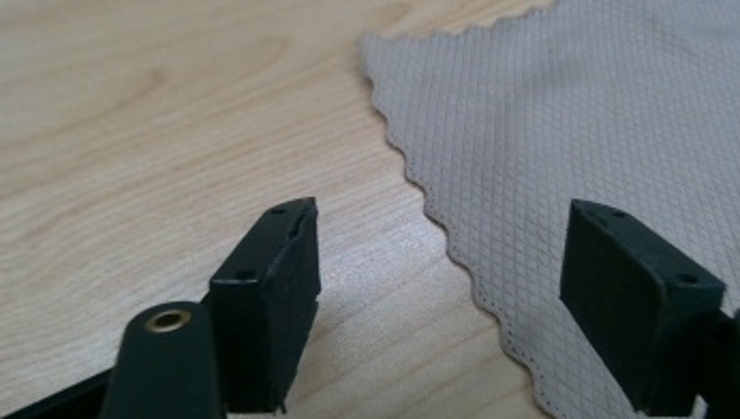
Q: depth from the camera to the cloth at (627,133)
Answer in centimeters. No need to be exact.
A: 15 cm
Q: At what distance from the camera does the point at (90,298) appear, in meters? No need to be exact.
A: 0.12 m
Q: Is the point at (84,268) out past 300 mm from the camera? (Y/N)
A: N
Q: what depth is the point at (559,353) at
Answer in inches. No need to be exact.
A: 4 in
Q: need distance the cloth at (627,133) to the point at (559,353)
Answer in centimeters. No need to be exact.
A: 8 cm
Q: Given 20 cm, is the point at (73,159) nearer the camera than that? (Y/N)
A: Y
